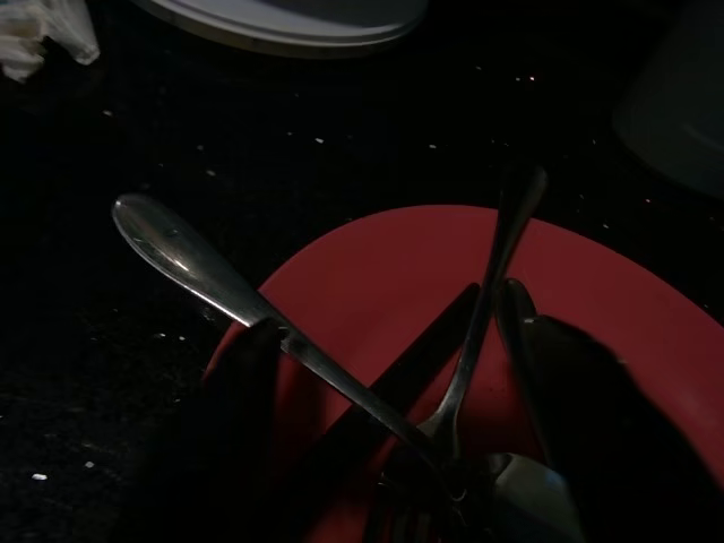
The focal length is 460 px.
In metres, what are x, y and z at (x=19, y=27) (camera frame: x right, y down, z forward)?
(-0.154, -0.108, 0.203)

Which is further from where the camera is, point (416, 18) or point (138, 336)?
point (416, 18)

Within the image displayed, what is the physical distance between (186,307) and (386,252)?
0.073 metres

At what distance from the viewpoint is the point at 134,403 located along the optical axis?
0.133m

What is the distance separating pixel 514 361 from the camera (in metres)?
0.101

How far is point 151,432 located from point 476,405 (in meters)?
0.096

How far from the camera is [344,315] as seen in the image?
15.4 cm

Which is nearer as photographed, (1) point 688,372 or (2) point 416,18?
(1) point 688,372

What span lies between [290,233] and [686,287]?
19.9cm

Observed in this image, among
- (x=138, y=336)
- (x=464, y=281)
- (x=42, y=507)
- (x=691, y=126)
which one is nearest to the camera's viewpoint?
(x=42, y=507)

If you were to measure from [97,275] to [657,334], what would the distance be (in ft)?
0.674

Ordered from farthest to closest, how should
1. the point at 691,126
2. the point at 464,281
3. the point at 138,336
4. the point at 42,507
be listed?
the point at 691,126
the point at 464,281
the point at 138,336
the point at 42,507

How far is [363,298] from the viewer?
0.526 ft

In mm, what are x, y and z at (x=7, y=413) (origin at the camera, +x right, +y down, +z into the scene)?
(-98, 39, 124)

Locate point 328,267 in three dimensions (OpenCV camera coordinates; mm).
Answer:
(-13, -1, 159)

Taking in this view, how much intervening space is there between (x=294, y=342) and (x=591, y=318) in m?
0.119

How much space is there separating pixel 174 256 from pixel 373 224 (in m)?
0.071

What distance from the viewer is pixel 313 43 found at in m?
0.250

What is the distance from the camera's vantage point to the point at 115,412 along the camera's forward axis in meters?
0.130

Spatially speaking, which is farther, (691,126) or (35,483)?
(691,126)

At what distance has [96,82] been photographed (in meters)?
0.213

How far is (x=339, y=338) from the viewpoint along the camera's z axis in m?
0.150

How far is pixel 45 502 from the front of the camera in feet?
0.373
